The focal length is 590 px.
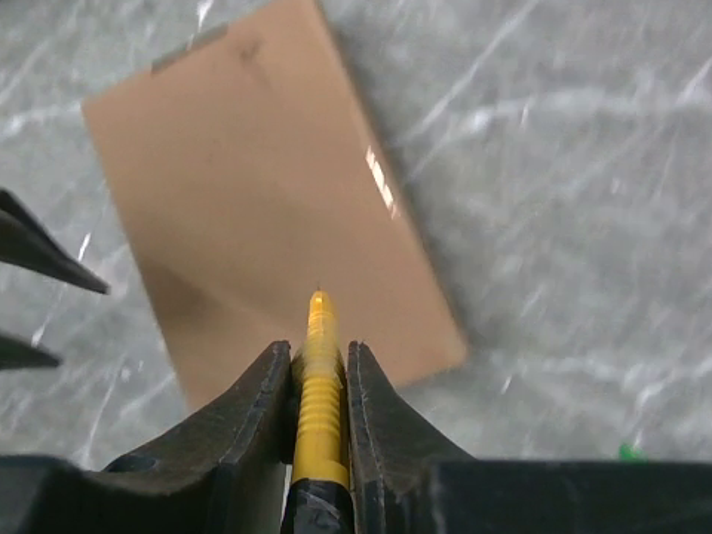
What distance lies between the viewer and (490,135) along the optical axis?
0.414m

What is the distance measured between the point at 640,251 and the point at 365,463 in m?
0.369

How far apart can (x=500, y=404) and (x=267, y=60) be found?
278 mm

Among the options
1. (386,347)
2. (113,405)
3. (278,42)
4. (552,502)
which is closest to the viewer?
(552,502)

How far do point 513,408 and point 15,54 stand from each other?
0.497m

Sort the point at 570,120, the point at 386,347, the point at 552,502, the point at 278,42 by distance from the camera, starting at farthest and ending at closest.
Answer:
the point at 570,120 → the point at 278,42 → the point at 386,347 → the point at 552,502

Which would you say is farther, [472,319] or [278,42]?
[472,319]

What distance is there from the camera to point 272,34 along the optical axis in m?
0.381

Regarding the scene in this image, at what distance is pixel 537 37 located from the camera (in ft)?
1.353

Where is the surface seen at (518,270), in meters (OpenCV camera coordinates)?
(0.112, 0.003, 0.405)

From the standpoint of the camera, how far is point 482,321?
408 millimetres

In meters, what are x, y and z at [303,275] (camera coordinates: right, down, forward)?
(-0.033, 0.005, 0.367)

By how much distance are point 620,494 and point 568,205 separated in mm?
395

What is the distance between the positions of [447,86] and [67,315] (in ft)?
1.143

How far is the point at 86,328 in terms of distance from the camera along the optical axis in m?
0.465

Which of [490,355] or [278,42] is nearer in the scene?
[278,42]

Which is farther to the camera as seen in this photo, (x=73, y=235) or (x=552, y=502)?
(x=73, y=235)

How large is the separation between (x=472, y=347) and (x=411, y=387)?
0.051 m

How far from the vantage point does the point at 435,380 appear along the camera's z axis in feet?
1.349

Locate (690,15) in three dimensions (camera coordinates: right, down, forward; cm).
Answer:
(22.2, -16.7, 39.5)

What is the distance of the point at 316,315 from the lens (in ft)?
0.570

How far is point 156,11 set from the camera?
0.469m

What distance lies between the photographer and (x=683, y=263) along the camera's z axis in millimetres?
386
